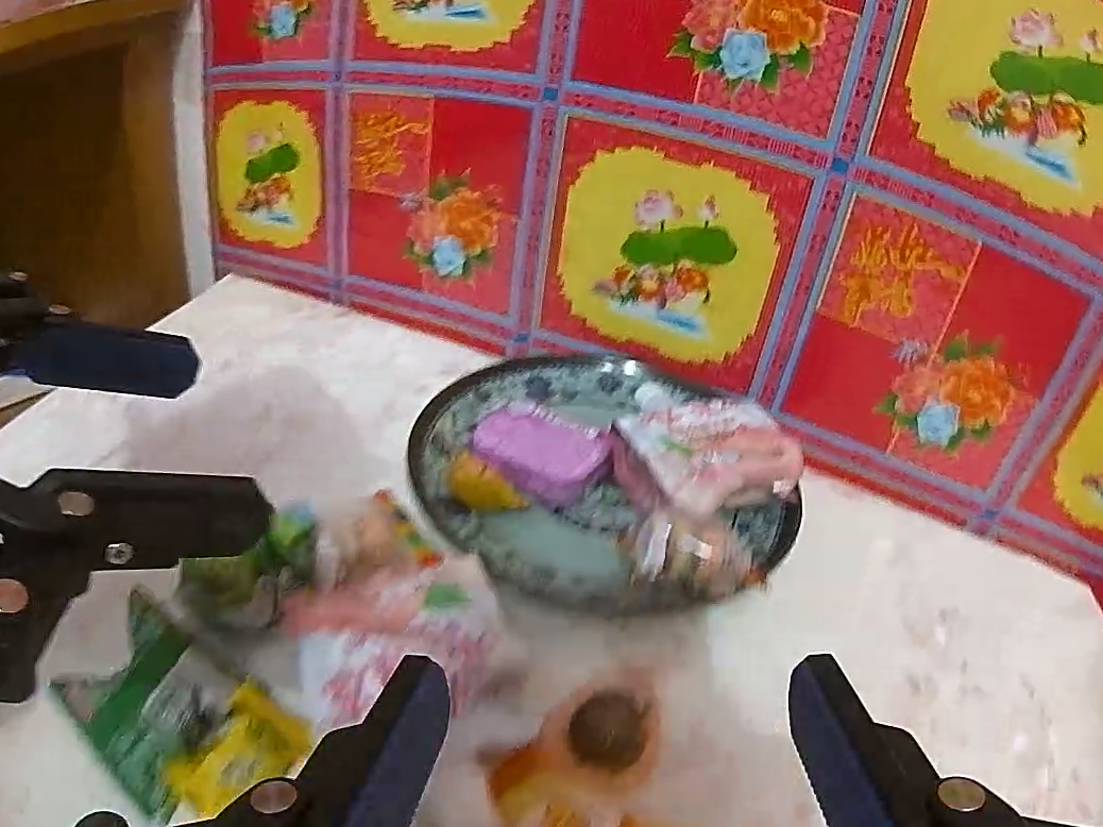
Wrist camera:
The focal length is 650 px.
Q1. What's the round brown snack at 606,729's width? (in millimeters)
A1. 25 millimeters

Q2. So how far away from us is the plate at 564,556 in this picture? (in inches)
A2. 10.1 inches

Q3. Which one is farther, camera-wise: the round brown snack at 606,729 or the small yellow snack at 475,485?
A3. The small yellow snack

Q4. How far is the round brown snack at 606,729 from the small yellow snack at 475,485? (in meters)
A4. 0.112 meters

